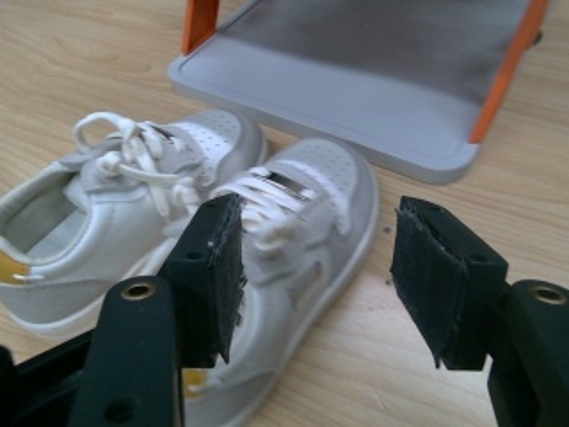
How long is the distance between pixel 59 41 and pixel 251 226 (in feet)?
1.19

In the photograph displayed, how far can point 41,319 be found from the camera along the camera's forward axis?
0.18m

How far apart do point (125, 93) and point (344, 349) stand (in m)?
0.27

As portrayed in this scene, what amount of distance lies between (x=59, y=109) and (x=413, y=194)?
0.29 meters

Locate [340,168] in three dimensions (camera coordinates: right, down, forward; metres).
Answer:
(0.028, -0.023, 0.194)

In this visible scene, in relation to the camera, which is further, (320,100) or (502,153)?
(320,100)

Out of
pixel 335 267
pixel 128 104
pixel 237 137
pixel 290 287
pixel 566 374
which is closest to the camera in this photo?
pixel 566 374

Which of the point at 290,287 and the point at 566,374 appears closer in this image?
the point at 566,374

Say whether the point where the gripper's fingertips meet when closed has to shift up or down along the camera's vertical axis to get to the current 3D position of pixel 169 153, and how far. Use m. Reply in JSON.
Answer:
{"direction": "up", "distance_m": 0.036}

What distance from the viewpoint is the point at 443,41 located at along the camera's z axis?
292 millimetres

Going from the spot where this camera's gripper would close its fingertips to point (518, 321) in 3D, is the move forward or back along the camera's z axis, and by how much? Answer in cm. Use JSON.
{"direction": "back", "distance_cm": 4.7}

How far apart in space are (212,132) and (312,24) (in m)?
0.18

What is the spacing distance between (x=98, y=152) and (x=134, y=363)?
0.15 meters

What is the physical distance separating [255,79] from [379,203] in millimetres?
143

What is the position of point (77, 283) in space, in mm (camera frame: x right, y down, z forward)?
(-92, 31, 171)

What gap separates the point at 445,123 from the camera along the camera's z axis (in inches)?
9.43

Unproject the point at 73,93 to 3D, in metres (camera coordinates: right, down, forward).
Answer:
(-0.179, -0.102, 0.328)

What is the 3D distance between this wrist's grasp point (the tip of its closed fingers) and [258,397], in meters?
0.09

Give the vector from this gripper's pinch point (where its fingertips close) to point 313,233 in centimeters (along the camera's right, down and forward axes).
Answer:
(0.3, 0.2, 5.0)

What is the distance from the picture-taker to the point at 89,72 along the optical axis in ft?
1.13

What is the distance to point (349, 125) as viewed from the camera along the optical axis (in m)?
0.25

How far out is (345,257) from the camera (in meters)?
0.18

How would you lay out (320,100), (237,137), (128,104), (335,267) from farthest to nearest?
(128,104) → (320,100) → (237,137) → (335,267)

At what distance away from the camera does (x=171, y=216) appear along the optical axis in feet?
0.62

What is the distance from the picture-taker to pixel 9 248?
0.493 ft

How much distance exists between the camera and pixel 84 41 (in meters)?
0.38

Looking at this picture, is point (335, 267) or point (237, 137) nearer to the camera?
point (335, 267)
